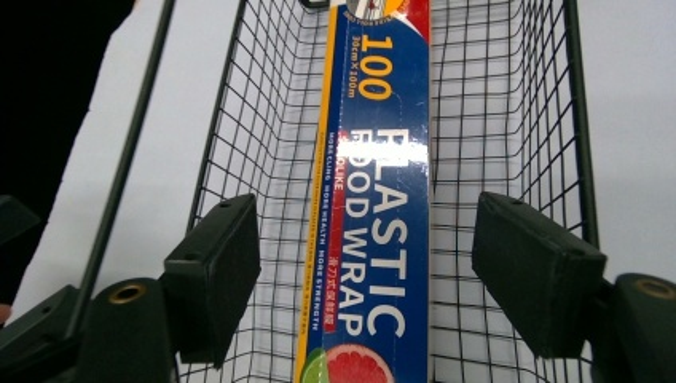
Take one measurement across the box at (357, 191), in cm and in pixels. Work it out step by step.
Real size ≈ 4.9 cm
Opposite edges: (312, 191), (427, 191)
Apparent size = 427 - 312 = 115 px
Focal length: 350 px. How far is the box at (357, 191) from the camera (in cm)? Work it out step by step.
Distance from the camera = focal length * real size / apparent size = 350 * 4.9 / 115 = 14.9 cm
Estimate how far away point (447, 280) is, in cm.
18.1
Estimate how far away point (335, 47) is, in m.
0.171
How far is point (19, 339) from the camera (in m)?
0.135
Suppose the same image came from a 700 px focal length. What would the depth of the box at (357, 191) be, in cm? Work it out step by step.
Distance from the camera = focal length * real size / apparent size = 700 * 4.9 / 115 = 29.8 cm
